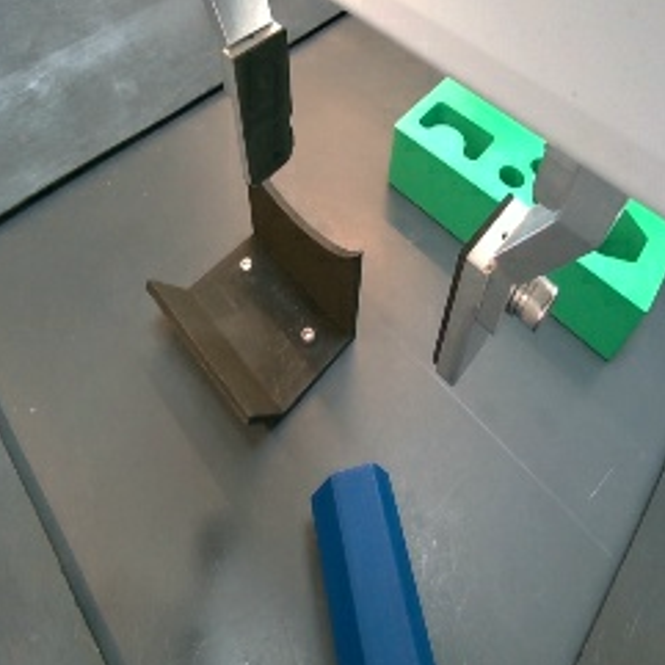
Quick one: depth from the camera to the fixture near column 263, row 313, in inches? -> approx. 13.6in
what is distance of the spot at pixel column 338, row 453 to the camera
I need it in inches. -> approx. 11.9in
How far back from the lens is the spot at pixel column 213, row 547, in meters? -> approx. 0.272m
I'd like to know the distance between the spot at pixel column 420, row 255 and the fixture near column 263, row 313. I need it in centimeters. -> approx. 14.7cm
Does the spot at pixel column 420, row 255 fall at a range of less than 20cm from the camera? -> nope
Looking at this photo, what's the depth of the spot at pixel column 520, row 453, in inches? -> approx. 12.0in
